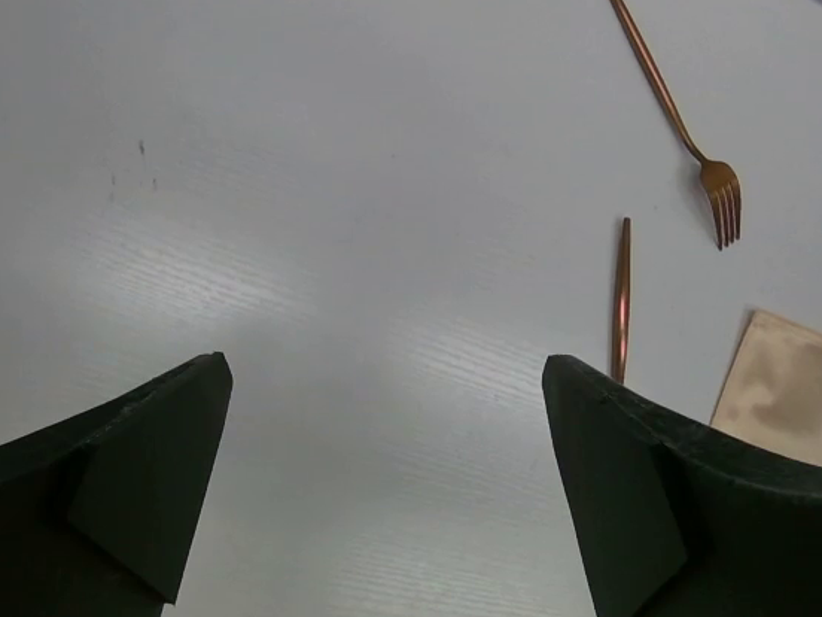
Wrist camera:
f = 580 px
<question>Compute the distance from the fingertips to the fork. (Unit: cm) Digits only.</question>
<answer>33.5</answer>
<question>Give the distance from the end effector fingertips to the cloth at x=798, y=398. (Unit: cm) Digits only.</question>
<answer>39.7</answer>
